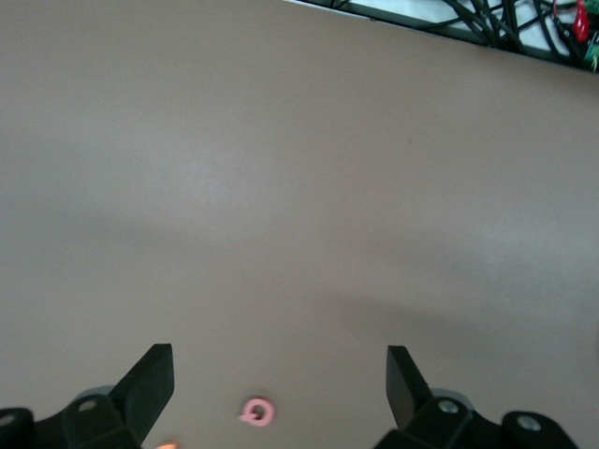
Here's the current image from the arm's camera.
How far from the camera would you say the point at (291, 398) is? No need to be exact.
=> 422 millimeters
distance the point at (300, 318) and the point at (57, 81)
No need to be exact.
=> 397 millimeters
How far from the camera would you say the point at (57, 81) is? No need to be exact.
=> 422 millimeters
